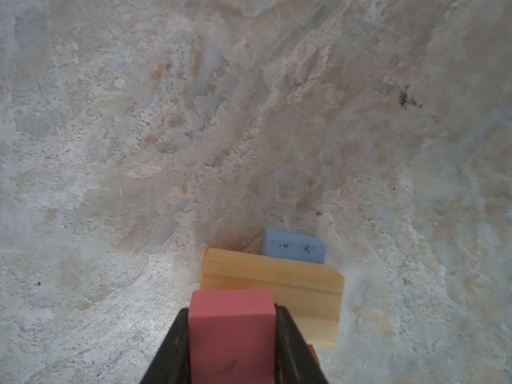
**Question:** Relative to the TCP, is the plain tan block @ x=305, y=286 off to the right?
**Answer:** Yes.

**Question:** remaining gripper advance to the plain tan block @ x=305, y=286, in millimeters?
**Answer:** Counting only the direction the gripper points, the plain tan block @ x=305, y=286 is ahead of the jaw tips by 12 millimeters.

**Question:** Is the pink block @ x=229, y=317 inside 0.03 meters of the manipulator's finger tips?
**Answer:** Yes.

